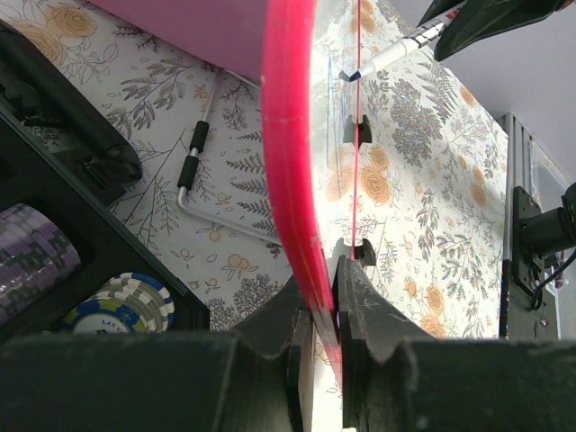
<question>How far does the hand have to reach forward to get level with the marker?</question>
<answer>13.3 centimetres</answer>
<question>gripper to the marker: go left or go right?</question>
<answer>Right</answer>
